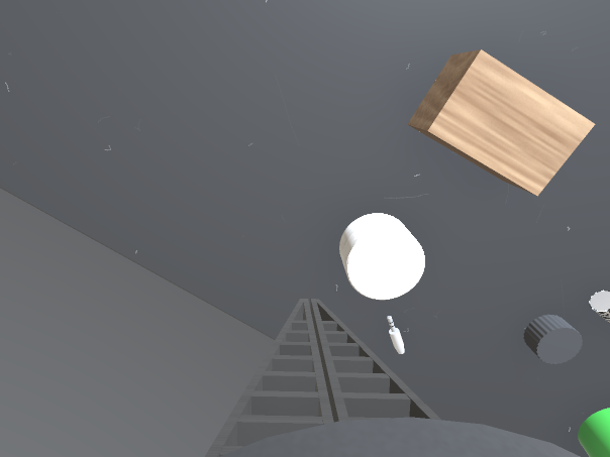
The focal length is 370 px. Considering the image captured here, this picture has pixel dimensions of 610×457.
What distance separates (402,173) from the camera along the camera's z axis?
0.254 meters

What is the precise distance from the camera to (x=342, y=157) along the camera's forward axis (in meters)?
0.248

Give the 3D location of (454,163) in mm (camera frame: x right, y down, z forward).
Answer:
(99, -44, 253)

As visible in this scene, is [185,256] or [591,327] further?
[591,327]

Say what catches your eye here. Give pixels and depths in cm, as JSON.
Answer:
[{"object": "block", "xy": [500, 121], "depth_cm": 20.9}, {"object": "cap", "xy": [552, 339], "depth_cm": 28.9}, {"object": "cylinder", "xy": [381, 256], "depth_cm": 23.9}, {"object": "plug", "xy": [396, 336], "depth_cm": 29.3}]

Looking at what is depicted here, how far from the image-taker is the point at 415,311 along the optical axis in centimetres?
29.4

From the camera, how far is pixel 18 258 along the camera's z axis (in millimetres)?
637

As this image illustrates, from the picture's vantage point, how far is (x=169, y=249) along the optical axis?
0.265 metres

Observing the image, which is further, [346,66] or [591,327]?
[591,327]

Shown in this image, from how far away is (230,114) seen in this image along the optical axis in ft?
0.767

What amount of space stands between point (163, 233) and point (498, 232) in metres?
0.239

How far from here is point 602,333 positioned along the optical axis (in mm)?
310

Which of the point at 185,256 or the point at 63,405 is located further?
the point at 63,405

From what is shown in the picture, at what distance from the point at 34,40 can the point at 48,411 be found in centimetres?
47.2

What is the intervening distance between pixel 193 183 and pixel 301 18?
12.3cm

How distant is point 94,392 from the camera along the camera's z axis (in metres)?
0.533

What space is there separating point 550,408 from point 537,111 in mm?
267

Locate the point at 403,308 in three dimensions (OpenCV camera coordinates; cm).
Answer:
(7.5, 6.1, 29.3)
